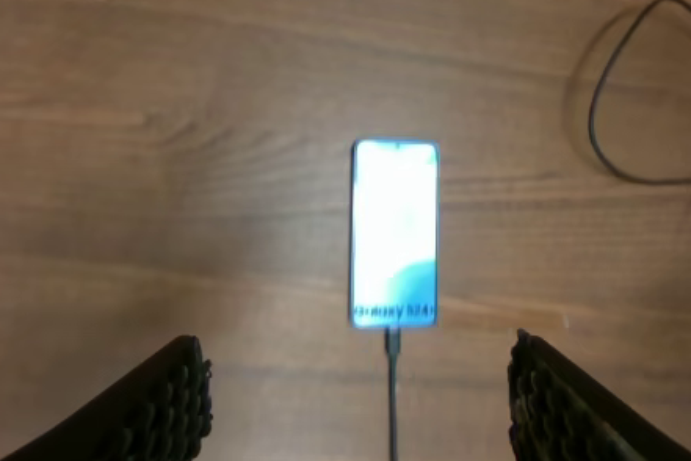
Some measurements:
With respect to the fingers, the phone seen at (394, 192) is located on the right.
Measured along the approach axis, the fingertips are short of the phone seen at (394, 192) by 31.9 centimeters.
